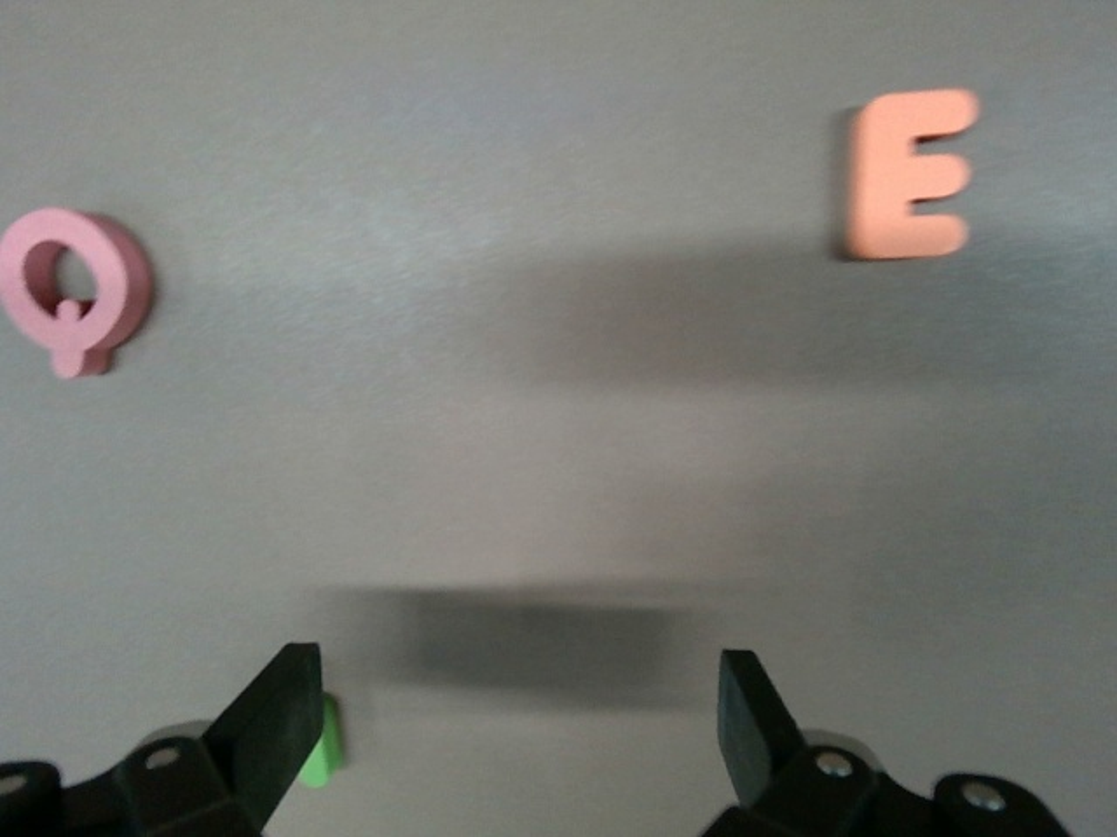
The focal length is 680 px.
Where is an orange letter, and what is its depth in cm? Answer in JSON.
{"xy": [890, 178], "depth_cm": 13.7}
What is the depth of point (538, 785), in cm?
18.2
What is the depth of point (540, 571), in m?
0.169
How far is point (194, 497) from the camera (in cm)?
17.5
